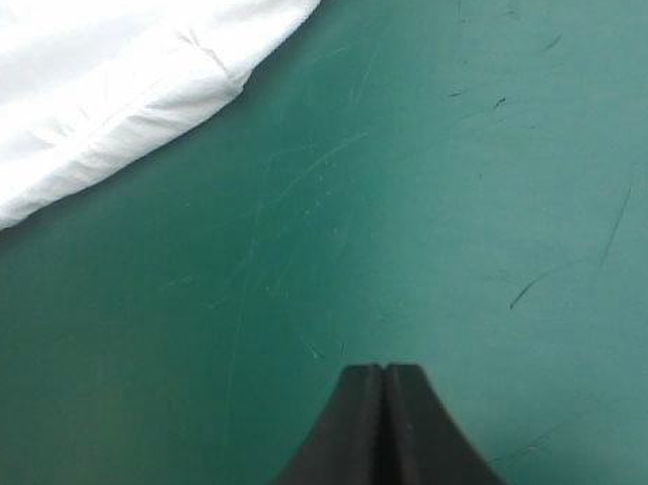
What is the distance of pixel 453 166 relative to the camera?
276 mm

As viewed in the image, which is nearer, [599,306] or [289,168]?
[599,306]

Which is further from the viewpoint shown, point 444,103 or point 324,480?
point 444,103

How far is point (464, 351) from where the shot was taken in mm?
253

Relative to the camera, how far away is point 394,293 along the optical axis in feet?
0.877

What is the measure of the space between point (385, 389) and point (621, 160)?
19.1cm

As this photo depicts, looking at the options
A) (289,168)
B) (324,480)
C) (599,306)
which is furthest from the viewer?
(289,168)

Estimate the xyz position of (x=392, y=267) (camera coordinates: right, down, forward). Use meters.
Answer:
(0.027, 0.010, 0.271)

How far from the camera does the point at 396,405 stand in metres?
0.101

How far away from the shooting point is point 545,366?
0.244m

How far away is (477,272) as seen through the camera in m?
0.261

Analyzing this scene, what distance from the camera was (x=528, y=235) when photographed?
0.850 feet

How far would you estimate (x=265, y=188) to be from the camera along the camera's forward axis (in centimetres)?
29.7

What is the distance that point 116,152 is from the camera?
12.23 inches

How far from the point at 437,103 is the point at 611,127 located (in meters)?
0.069

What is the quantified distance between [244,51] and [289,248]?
8.6 centimetres

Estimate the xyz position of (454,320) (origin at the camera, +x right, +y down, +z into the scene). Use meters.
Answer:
(0.049, 0.029, 0.258)

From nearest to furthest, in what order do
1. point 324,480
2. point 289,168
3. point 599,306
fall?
point 324,480 < point 599,306 < point 289,168

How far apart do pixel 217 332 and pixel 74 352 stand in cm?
6.3

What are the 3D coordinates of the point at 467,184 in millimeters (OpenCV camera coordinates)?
(57, -23, 272)

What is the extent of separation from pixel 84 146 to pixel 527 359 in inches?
8.02

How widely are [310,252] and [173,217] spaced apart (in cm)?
6.5
